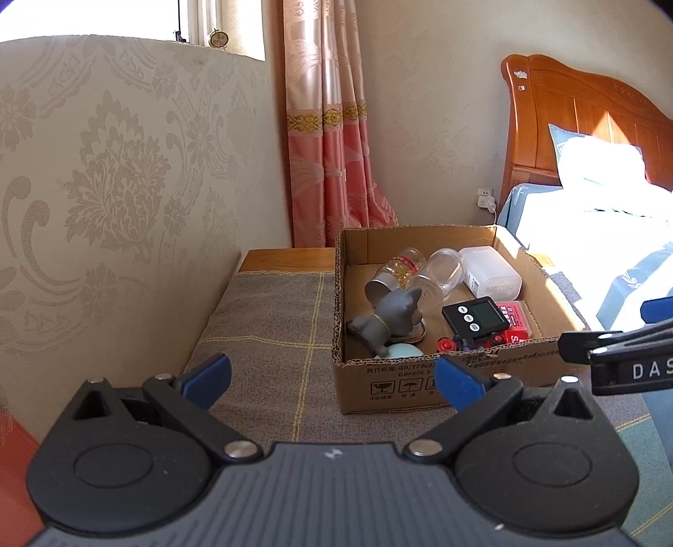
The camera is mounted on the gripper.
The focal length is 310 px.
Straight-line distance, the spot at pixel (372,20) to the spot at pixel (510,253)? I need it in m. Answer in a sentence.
The actual distance between the spot at pixel (372,20) and the spot at pixel (510,253) is close to 1.228 m.
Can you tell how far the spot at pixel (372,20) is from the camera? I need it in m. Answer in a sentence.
Measured from the camera, the spot at pixel (372,20) is 0.985 m away.
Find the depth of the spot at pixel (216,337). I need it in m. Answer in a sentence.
From the lens, the spot at pixel (216,337) is about 0.369 m away.
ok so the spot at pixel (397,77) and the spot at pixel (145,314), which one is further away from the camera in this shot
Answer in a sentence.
Comparing how far the spot at pixel (397,77) and the spot at pixel (145,314) are from the camera, the farther is the spot at pixel (397,77).
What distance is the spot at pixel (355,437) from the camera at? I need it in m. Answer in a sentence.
The spot at pixel (355,437) appears at a camera distance of 0.262 m.
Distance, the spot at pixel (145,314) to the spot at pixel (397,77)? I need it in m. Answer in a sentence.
The distance separating the spot at pixel (145,314) and the spot at pixel (397,77) is roughly 1.360 m.
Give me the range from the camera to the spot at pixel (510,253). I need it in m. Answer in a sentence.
The spot at pixel (510,253) is at a depth of 0.404 m.
